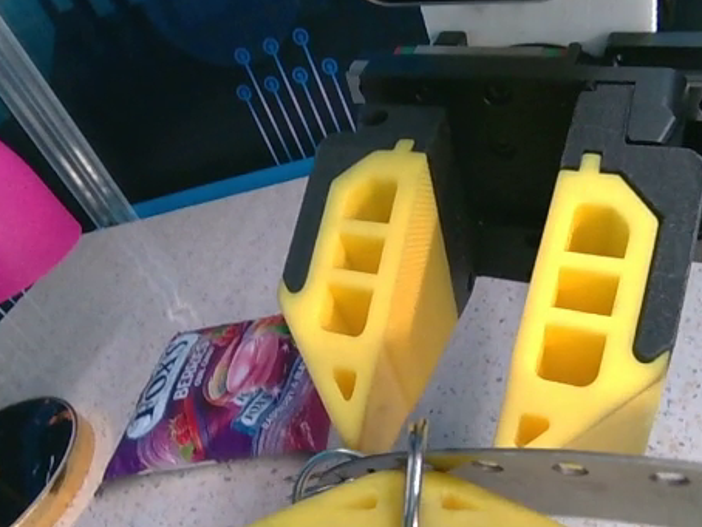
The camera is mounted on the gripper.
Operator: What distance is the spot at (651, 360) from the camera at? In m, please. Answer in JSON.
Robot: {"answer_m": 0.093}
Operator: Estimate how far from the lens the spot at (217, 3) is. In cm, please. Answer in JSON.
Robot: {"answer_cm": 66.3}
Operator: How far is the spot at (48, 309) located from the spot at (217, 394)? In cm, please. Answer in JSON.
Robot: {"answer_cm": 36.0}
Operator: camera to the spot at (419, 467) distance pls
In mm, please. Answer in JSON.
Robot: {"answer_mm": 81}
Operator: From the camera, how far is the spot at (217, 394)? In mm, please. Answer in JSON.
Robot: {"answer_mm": 386}
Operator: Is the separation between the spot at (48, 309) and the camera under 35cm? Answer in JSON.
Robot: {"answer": false}
